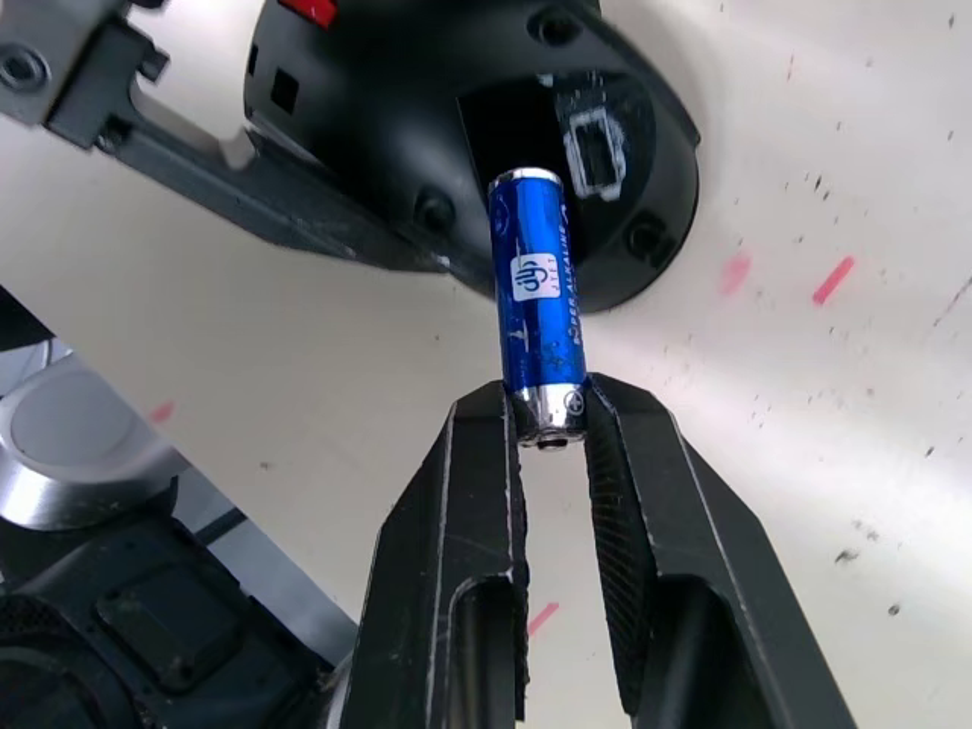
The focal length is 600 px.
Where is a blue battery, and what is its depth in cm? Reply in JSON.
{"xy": [542, 304], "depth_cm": 9.8}
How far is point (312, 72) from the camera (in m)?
0.114
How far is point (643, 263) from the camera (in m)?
0.115
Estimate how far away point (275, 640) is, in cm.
29.9
